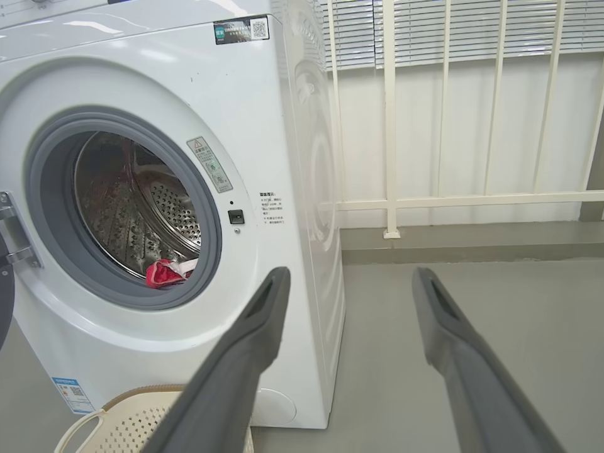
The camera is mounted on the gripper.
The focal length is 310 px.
What's the distance to the white railing at pixel x=505, y=201 from the camera position?
A. 16.7 inches B. 9.6 inches C. 28.9 inches D. 50.1 inches
D
What's the distance to pixel x=352, y=363 from the camera position?
A. 16.6 inches B. 31.0 inches
B
What's the distance to pixel x=382, y=163 from the camera position?
A. 26.1 inches B. 12.1 inches C. 56.2 inches D. 5.6 inches
C
What's the distance to pixel x=289, y=54 from the camera position?
A. 17.1 inches B. 27.8 inches C. 45.0 inches D. 10.6 inches
A
What's the distance to pixel x=243, y=197 from the camera position?
A. 40.2 inches B. 18.9 inches C. 85.5 inches
B
What's the distance to pixel x=236, y=271 from the camera position?
A. 6.6 inches B. 20.8 inches C. 3.7 inches D. 11.7 inches
B
